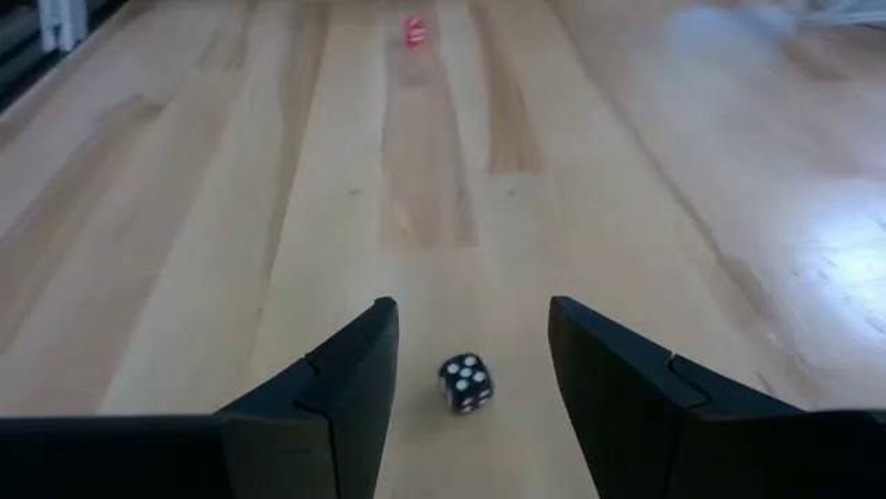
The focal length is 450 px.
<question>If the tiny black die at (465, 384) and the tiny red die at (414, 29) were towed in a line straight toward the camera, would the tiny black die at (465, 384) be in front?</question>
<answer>yes</answer>
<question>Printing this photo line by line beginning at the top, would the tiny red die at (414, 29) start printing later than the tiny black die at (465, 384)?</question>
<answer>no</answer>
